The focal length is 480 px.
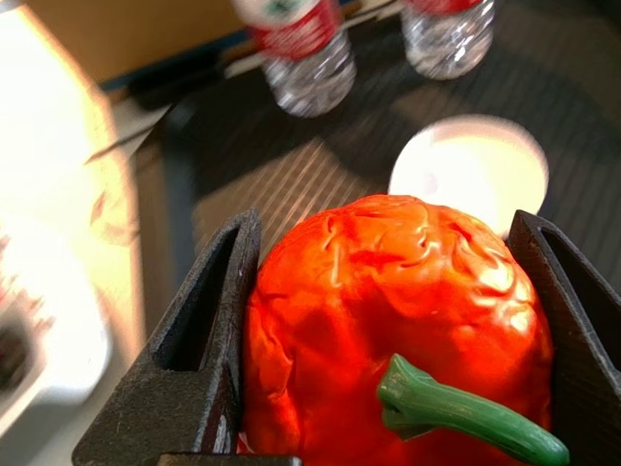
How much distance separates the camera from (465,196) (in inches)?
12.26

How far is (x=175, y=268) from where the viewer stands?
342 mm

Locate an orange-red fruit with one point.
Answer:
(391, 330)

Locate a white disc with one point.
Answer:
(469, 164)

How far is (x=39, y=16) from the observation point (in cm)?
39.2

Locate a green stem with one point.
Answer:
(465, 416)

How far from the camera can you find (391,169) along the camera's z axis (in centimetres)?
35.5

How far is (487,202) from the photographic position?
306 millimetres

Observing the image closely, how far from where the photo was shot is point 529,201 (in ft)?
0.975

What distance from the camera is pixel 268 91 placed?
1.412 ft

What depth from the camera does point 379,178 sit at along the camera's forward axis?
35.4 cm
